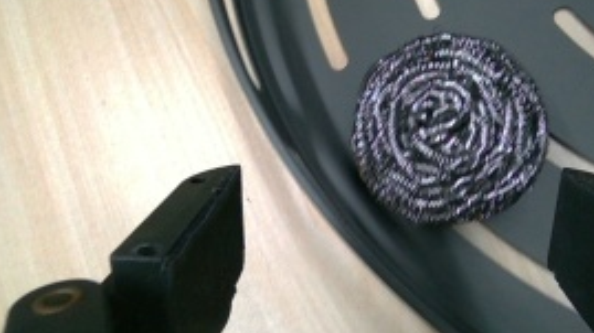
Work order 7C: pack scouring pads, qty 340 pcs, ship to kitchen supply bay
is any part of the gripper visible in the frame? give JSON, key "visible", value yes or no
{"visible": "yes"}
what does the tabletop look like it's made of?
It looks like light-coloured wood or a wood-effect laminate.
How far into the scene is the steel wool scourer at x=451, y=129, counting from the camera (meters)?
Maybe 0.136 meters.
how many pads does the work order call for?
340 pcs
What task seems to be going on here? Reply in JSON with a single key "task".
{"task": "picking up or placing a round metallic scourer on a dark slotted tray"}
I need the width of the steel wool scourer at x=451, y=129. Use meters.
Approximately 0.057 meters.
